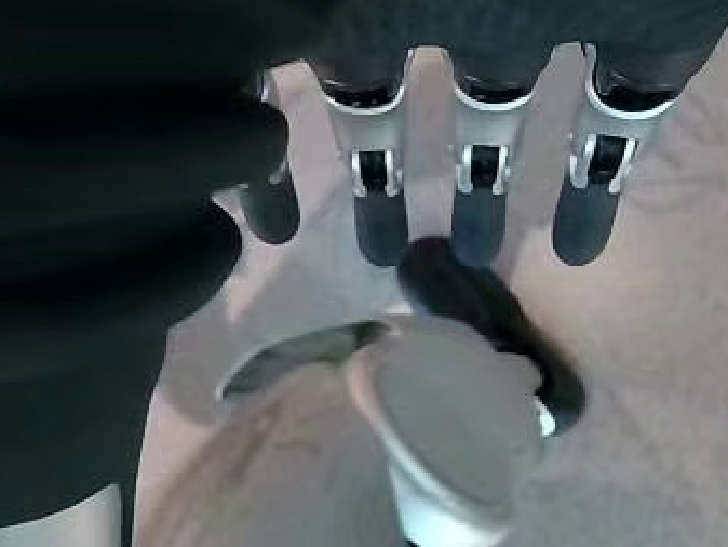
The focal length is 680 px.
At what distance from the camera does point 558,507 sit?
0.561 meters

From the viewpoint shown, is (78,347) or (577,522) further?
(577,522)

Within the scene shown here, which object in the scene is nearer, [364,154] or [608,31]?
[608,31]

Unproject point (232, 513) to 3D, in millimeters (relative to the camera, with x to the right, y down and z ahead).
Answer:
(-28, 50, 138)

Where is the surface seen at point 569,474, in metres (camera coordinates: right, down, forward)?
(0.177, 0.171, 0.558)

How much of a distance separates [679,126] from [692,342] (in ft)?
0.538

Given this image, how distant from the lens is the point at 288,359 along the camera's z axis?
0.232 metres

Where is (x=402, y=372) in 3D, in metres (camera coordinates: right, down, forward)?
(0.015, 0.036, 0.249)

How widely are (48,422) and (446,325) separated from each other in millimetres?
277

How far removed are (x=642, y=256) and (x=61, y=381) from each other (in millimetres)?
538

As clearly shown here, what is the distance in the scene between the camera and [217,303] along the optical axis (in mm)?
636

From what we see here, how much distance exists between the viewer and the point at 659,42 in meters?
0.110

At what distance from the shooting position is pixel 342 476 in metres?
0.169

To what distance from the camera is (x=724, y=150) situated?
0.524 m

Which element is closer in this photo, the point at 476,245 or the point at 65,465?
the point at 65,465

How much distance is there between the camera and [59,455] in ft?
0.212

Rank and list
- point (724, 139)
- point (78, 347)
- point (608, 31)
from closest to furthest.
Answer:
point (78, 347), point (608, 31), point (724, 139)

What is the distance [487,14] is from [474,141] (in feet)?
0.440

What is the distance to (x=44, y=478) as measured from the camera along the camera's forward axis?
0.064 metres

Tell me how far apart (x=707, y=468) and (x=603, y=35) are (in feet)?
1.715

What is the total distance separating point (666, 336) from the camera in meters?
0.535

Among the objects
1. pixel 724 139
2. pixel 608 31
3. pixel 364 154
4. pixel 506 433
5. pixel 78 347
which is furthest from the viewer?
pixel 724 139

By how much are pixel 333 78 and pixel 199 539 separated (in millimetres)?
114
